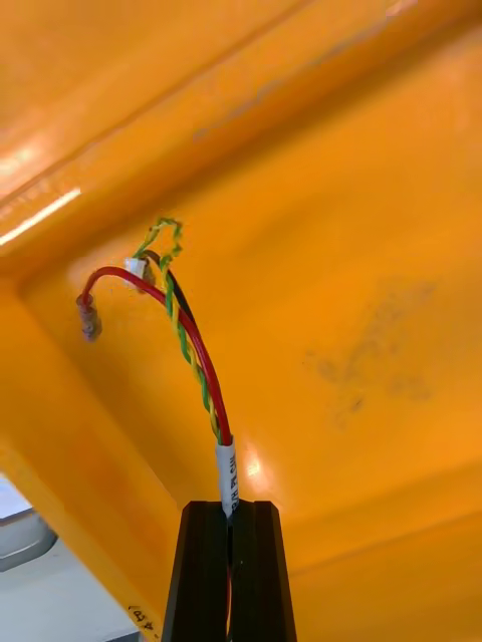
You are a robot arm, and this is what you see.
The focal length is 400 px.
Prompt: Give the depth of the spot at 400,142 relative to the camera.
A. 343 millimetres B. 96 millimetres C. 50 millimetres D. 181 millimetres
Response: D. 181 millimetres

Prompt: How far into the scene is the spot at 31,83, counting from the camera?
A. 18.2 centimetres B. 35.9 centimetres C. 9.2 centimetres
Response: A. 18.2 centimetres

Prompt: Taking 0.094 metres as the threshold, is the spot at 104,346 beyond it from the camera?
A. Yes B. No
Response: A. Yes

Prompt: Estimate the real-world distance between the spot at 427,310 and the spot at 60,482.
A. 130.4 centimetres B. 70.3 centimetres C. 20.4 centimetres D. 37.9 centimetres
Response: C. 20.4 centimetres

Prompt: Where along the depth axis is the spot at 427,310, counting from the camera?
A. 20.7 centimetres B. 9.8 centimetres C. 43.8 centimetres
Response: A. 20.7 centimetres

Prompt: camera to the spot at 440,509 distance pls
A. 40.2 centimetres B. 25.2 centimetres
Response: B. 25.2 centimetres

